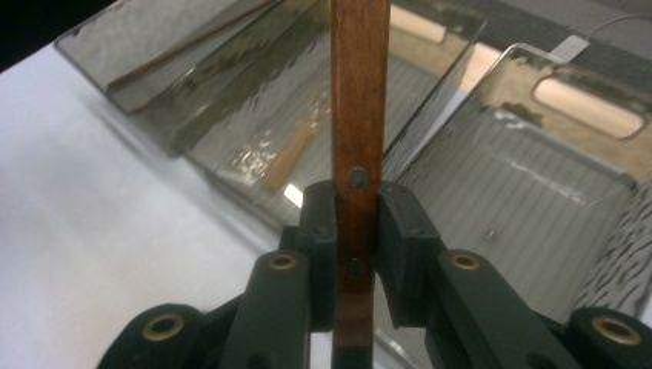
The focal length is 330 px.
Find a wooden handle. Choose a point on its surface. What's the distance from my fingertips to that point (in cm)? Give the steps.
Where the fingertips would meet: pixel (351, 210), depth ~ 11.2 cm
Wooden handle: pixel (282, 165), depth ~ 33.1 cm
Forward = object depth - fingertip depth = 33.1 - 11.2 = 21.9 cm
Right of the fingertips ~ -5.1 cm
Down from the fingertips ~ -2.9 cm
Total distance = sqrt(forward**2 + right**2 + down**2) = sqrt(21.9**2 + (-5.1)**2 + (-2.9)**2) = 22.7 cm
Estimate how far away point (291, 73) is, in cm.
35.9
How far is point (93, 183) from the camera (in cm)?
34.7
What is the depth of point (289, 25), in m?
0.352
